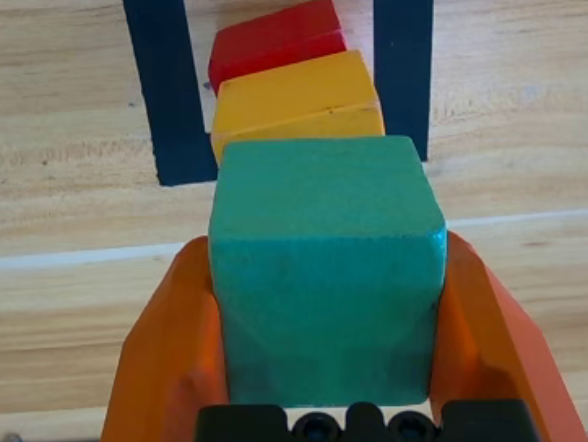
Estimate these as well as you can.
[request] Is point (69, 4) located more distant from the camera compared to point (522, 156)? (Y/N)
[reply] N
[request] Farther one, point (202, 2) or point (471, 181)?
[reply] point (471, 181)
[request] What is the Euclidean distance between point (69, 4) and point (470, 353)? Round it. Spell it out.
[reply] seventeen centimetres
[request] Find the distance between point (343, 376) and the camera. Round it. Spell it out.
[reply] thirteen centimetres
[request] If I drew a straight line from point (343, 376) to point (458, 88), how long would it be? Round it. Spell it out.
[reply] fourteen centimetres
[request] Guess how far point (470, 353) is from the lens. Round it. Spell it out.
[reply] ten centimetres
[request] Depth of point (458, 88) from the viewer? Round it. Spell it out.
[reply] twenty-three centimetres
